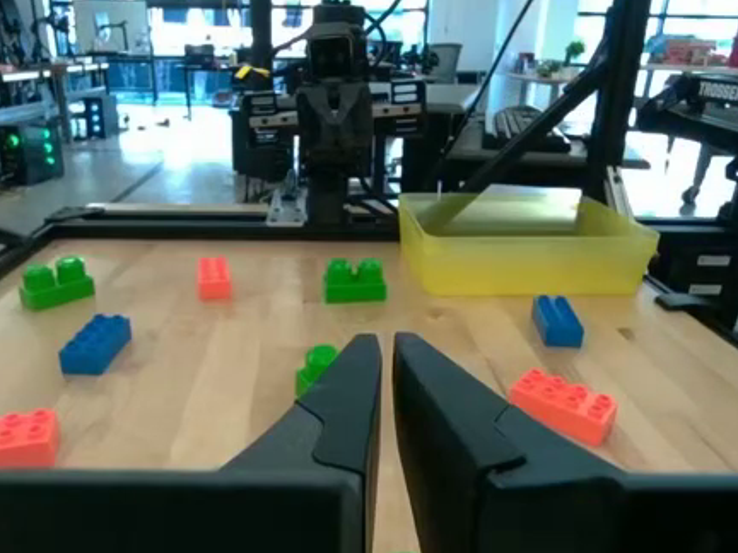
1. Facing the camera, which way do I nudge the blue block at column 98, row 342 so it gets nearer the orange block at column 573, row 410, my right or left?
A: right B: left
B
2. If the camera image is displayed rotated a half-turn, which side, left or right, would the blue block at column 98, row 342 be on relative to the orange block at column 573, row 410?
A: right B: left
A
